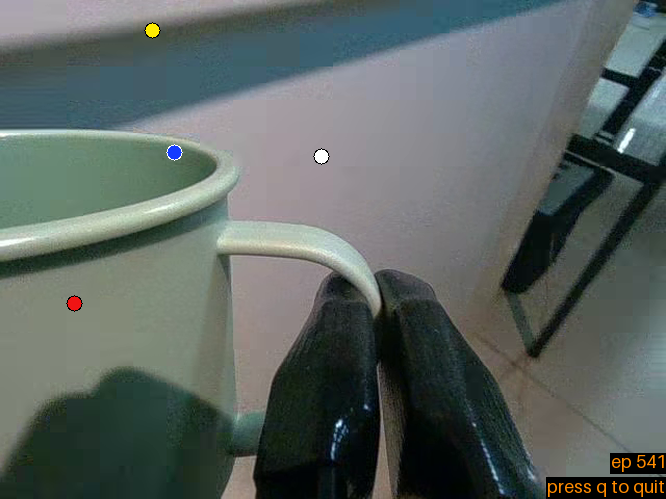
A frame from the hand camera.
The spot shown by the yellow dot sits 0.17 m from the camera.
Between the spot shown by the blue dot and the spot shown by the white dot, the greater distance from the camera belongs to the spot shown by the white dot.
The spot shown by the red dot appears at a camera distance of 0.07 m.
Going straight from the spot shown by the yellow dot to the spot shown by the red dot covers 0.14 m.
